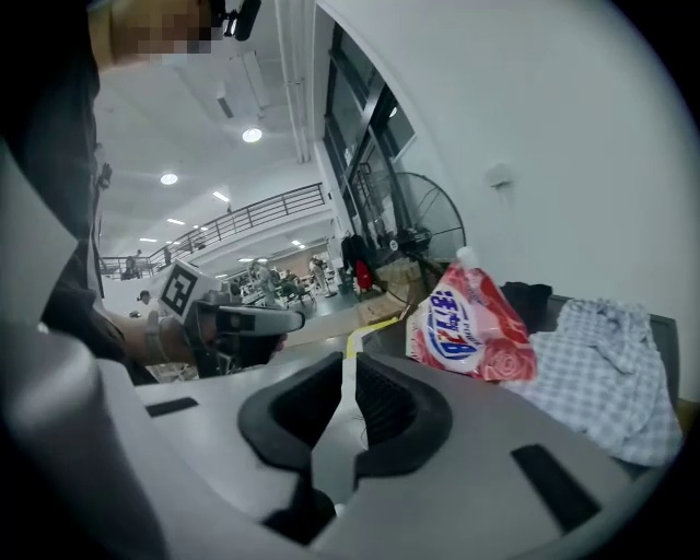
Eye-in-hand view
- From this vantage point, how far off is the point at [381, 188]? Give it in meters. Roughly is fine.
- 2.3m or so.
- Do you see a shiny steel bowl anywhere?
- No
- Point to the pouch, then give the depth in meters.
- [465, 327], 0.2m
